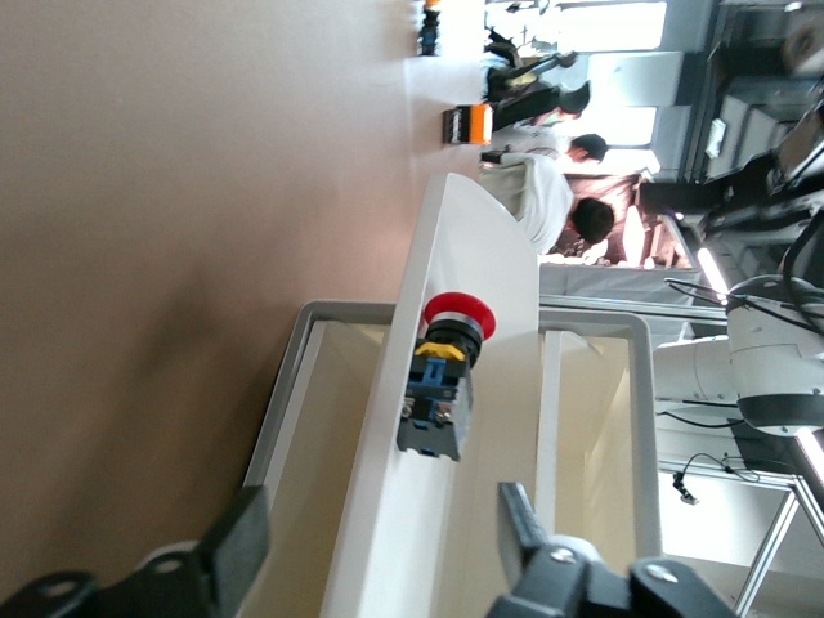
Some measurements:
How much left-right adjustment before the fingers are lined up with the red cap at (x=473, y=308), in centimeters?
right 4.2 centimeters

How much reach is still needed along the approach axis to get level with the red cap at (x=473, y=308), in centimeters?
approx. 11.6 centimeters

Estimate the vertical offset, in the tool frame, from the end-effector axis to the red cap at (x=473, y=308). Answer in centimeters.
up 5.6 centimeters

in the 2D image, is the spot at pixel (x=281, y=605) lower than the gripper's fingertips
yes

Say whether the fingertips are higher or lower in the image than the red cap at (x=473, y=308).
lower

